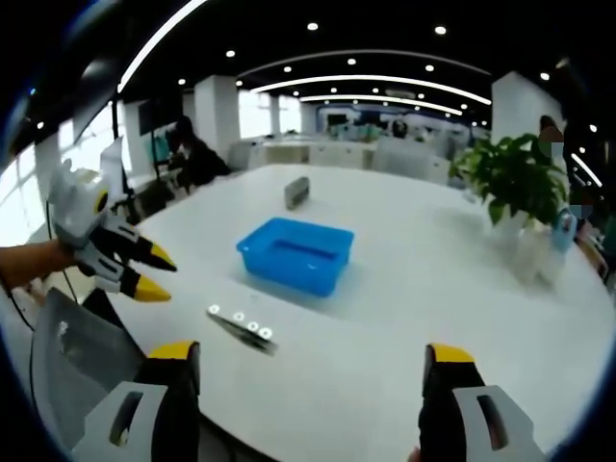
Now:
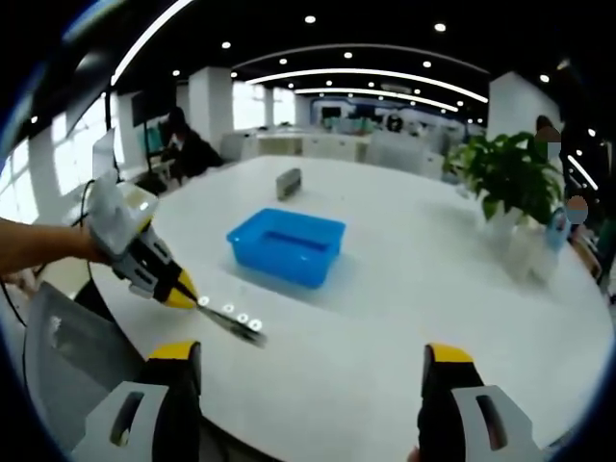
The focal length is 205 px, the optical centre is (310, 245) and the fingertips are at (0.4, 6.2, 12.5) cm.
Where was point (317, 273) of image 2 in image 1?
[326, 282]
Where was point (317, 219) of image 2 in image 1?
[325, 228]
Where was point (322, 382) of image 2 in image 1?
[330, 388]
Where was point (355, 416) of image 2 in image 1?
[360, 420]
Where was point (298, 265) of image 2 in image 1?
[307, 273]
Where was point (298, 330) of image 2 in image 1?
[308, 338]
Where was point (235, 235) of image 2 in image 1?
[244, 244]
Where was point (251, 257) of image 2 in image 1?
[261, 266]
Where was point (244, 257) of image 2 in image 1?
[254, 266]
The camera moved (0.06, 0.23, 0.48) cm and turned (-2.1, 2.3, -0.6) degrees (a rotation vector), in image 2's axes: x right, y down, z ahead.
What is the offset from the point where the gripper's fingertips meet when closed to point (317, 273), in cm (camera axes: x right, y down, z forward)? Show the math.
Same point in image 1: (326, 282)
Lens distortion: small
Without the rotation = (326, 282) rotated by (2.1, -2.3, 0.6) degrees = (317, 274)
Shift in y = 274 − 273 = 1 px, too small to triangulate
Depth by eye ≈ 27.6 cm
Right of the camera = (x − centre x) × depth / focal length = (317 − 310) × 27.6 / 205 = 0.9 cm
Down from the camera = (y − centre y) × depth / focal length = (273 − 245) × 27.6 / 205 = 3.8 cm
From the fingertips = (right, down, depth) − fingertips = (0.9, 3.8, 27.6) − (0.4, 6.2, 12.5) = (0.5, -2.4, 15.1) cm
If I closed now, would that point be between the fingertips? no
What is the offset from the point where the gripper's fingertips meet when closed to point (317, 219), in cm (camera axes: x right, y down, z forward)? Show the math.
Same point in image 1: (325, 228)
Lens distortion: small
Without the rotation = (325, 228) rotated by (2.1, -2.3, 0.6) degrees = (317, 221)
Shift in y = 221 − 219 = 2 px, too small to triangulate
Depth by eye ≈ 36.1 cm
Right of the camera = (x − centre x) × depth / focal length = (317 − 310) × 36.1 / 205 = 1.2 cm
Down from the camera = (y − centre y) × depth / focal length = (219 − 245) × 36.1 / 205 = -4.6 cm
From the fingertips = (right, down, depth) − fingertips = (1.2, -4.6, 36.1) − (0.4, 6.2, 12.5) = (0.8, -10.8, 23.6) cm
If I closed now, would that point be between the fingertips? no
